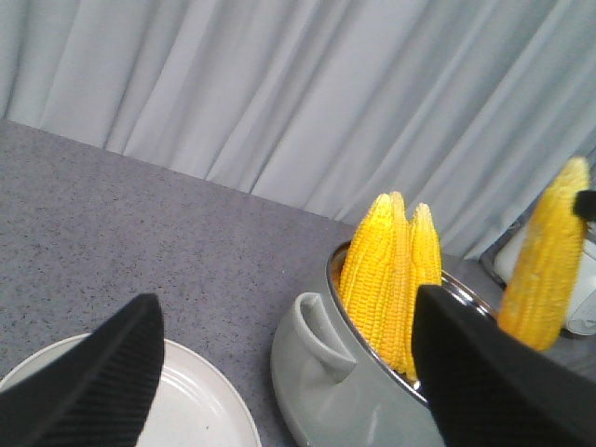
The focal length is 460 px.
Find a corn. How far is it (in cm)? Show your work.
Location: (367, 272)
Edge pixels: (342, 268), (392, 272)
Apparent size = √((392 - 342)² + (272 - 268)²) = 50 px
Physical size ≈ 4.6 cm
Distance = focal length × physical size / apparent size = 460 × 4.6 / 50 = 42.3 cm
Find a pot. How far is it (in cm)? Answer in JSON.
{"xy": [342, 398], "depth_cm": 35.7}
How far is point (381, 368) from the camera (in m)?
0.340
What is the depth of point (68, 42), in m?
0.587
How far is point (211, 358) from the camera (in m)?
0.450
